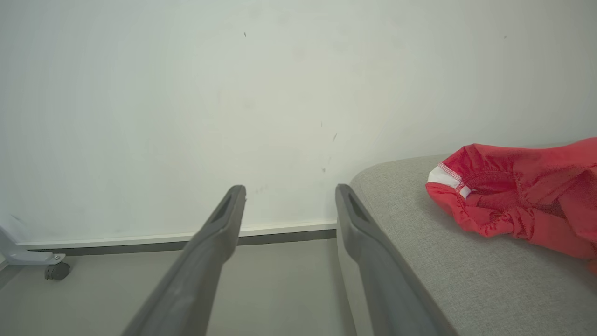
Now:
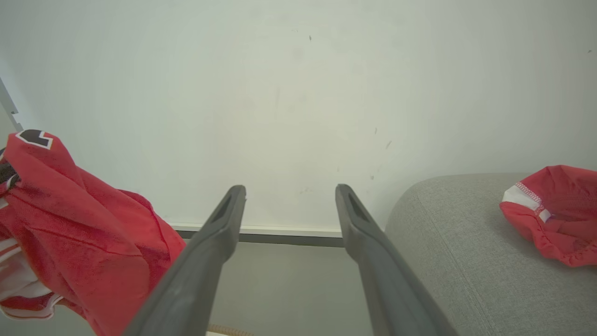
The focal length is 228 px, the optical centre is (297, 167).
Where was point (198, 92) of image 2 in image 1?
[134, 97]
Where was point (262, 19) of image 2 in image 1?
[193, 18]
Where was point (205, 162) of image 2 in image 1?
[152, 171]
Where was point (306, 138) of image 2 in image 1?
[255, 137]
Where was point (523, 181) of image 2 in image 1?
[444, 161]
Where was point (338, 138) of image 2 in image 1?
[286, 135]
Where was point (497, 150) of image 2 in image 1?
[434, 133]
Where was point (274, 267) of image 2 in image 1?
[237, 270]
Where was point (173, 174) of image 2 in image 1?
[118, 188]
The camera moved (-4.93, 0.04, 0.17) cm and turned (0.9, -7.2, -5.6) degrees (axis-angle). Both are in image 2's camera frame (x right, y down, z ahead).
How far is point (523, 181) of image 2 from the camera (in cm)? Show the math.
Same point in image 1: (444, 161)
Lens distortion: too large to triangulate
Depth by eye ~ 27.3 cm
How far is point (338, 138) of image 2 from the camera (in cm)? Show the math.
Same point in image 1: (286, 135)
Lens distortion: small
Corrected for the turn = (286, 135) rotated by (-0.9, 7.2, 5.6) degrees = (318, 139)
Disparity in x = 318 - 338 = -20 px
Pixels from centre = 318 - 297 = 21 px
Depth = (focal length * move right - pixels from centre * move ahead) / disparity = (228 * (-4.93) - 21 * 0.17) / (-20) = (-1124.04 - 3.57) / (-20) = -1127.61 / (-20) = 56.4 cm
